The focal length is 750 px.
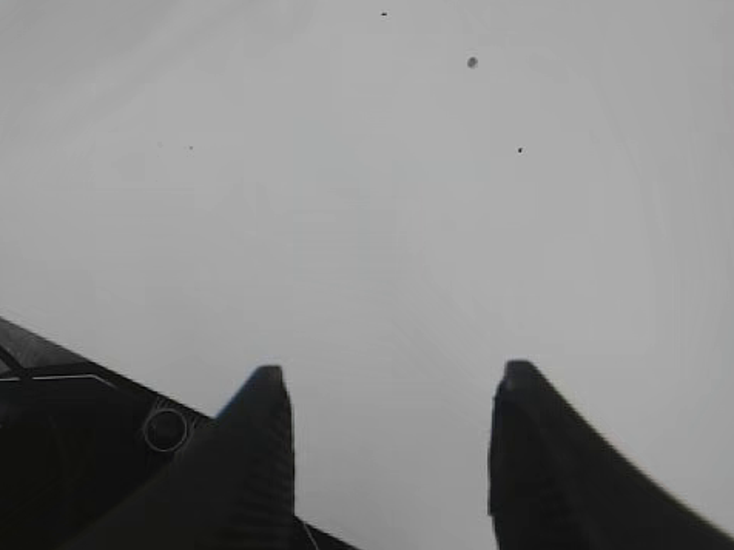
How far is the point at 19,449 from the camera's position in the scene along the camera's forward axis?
2.944 ft

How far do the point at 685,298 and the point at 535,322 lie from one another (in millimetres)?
80

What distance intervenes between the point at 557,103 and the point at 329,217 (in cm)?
14.3

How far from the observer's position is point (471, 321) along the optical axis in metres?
0.396

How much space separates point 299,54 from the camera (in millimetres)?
427

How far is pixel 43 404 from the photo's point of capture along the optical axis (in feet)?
3.518

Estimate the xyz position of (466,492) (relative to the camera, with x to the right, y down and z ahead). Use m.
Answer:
(0.049, 0.107, 0.381)

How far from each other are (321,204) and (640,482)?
0.338 meters

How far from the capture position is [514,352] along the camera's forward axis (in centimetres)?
39.2

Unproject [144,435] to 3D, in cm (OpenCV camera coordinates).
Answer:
(-30.0, 21.5, 105.6)

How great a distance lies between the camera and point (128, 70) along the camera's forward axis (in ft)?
1.404

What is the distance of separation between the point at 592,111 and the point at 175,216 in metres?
0.237

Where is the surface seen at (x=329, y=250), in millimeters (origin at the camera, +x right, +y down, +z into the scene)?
(-20, -13, 406)

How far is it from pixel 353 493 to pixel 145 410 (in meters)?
0.757

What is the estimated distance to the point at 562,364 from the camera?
1.279ft

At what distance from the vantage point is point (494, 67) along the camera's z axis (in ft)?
1.384

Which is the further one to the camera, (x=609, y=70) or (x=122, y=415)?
(x=122, y=415)

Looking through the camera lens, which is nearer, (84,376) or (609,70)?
(609,70)

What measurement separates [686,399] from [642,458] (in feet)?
0.124

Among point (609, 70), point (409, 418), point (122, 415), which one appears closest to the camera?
point (409, 418)

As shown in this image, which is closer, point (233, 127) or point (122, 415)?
point (233, 127)

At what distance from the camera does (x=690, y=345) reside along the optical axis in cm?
38.9

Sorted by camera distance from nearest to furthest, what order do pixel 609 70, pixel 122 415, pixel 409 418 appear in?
pixel 409 418
pixel 609 70
pixel 122 415
